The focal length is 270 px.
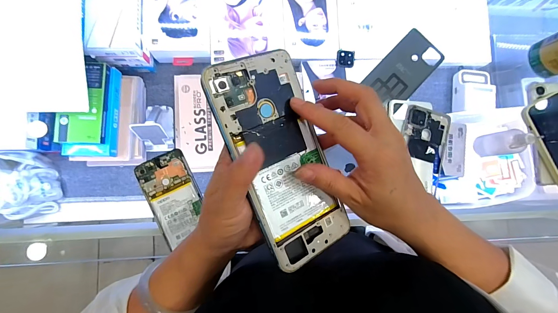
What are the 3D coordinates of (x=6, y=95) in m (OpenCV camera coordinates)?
(-0.581, -0.131, 0.579)

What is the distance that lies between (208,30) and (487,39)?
0.708 meters

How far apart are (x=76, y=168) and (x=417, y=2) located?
93.5cm

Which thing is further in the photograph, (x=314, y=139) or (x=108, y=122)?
(x=108, y=122)

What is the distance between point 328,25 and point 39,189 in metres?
0.763

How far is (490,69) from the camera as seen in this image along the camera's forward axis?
732mm

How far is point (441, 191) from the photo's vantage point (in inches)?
24.43

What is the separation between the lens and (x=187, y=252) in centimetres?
22.3

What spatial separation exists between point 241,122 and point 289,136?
0.137ft

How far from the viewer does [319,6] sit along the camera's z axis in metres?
0.671

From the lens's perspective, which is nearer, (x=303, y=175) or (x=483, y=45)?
(x=303, y=175)

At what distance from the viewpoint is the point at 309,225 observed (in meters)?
0.221

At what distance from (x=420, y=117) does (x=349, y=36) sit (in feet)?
1.139

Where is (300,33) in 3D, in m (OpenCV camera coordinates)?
(0.052, -0.299, 0.661)

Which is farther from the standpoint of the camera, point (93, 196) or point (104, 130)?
point (93, 196)

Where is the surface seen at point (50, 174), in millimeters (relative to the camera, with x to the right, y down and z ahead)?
(-516, 40, 615)

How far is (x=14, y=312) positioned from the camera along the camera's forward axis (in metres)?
1.343

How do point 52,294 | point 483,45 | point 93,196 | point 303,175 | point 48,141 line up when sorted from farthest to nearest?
point 52,294
point 483,45
point 93,196
point 48,141
point 303,175

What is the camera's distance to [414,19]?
27.51 inches

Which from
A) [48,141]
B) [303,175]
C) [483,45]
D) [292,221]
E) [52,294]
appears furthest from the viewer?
[52,294]

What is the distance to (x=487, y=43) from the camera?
707 millimetres

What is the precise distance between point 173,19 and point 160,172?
41.5 centimetres

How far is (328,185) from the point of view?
0.659ft
